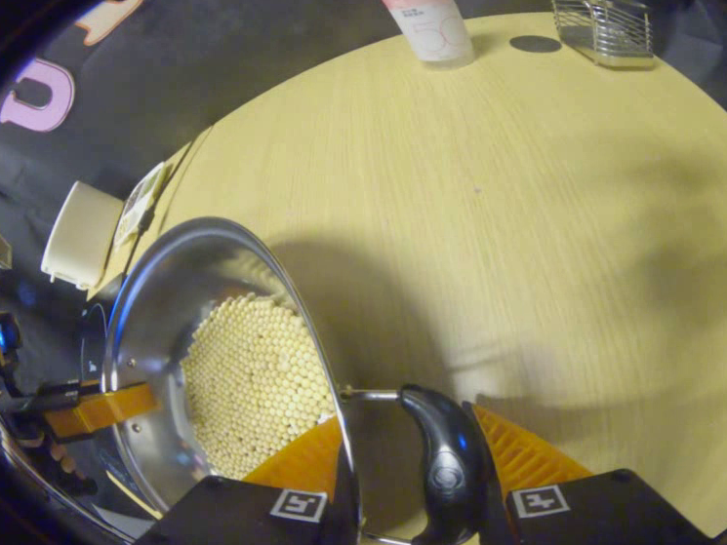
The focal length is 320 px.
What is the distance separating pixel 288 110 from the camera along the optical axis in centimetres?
34.7

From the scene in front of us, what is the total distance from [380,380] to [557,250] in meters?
0.133

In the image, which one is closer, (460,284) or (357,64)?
(460,284)

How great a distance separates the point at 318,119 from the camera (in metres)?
0.302

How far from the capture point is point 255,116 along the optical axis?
389 millimetres

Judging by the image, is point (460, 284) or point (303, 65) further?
point (303, 65)

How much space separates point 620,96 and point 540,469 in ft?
0.980

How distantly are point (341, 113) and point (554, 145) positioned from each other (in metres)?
0.213

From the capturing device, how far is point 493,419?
4.33 inches

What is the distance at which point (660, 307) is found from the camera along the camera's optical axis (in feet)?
0.356

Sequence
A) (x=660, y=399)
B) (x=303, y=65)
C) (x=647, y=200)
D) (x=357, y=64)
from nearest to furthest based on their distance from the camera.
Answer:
(x=660, y=399) → (x=647, y=200) → (x=357, y=64) → (x=303, y=65)

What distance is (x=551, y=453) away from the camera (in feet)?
0.254

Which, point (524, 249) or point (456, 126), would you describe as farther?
point (456, 126)

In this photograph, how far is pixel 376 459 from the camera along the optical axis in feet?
0.489

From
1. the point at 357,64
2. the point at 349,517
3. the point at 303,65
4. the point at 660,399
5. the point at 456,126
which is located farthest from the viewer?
the point at 303,65

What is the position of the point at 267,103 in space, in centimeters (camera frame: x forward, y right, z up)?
(39.0, -15.3, 28.2)

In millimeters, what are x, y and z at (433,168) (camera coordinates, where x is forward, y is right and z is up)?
(208, 48, 85)

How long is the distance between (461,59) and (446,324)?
0.928 feet

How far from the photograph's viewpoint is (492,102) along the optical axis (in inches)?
8.11

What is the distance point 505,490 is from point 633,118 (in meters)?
0.277

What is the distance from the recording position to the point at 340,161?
25.6 cm

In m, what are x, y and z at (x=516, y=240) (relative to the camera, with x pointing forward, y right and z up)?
(0.162, 0.086, 0.022)

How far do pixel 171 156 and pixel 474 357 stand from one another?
66.8cm
